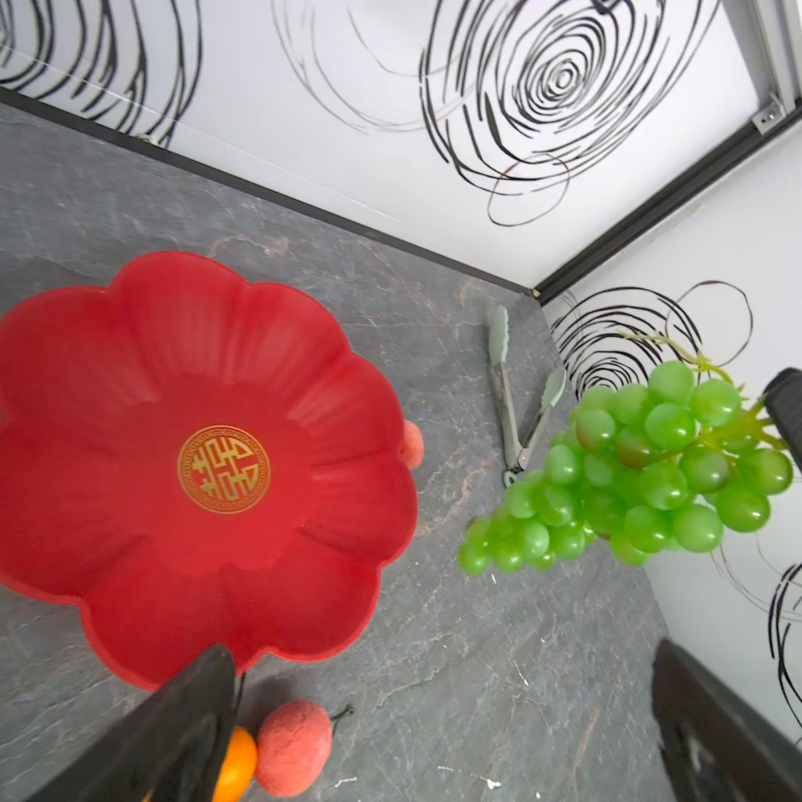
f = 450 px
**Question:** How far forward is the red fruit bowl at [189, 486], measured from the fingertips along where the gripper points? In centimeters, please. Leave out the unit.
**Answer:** 17.3

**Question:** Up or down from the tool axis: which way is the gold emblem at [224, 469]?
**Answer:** down

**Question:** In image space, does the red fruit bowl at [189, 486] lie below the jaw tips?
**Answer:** no

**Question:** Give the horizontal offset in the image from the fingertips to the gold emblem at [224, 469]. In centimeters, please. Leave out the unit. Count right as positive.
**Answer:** -15.0

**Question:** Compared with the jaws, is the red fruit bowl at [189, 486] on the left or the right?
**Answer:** left

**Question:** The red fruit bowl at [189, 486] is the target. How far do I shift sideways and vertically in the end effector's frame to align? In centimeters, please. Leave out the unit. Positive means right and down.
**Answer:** -16.3, 8.5

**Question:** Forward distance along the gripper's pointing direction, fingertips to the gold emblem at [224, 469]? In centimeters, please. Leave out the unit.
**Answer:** 19.3

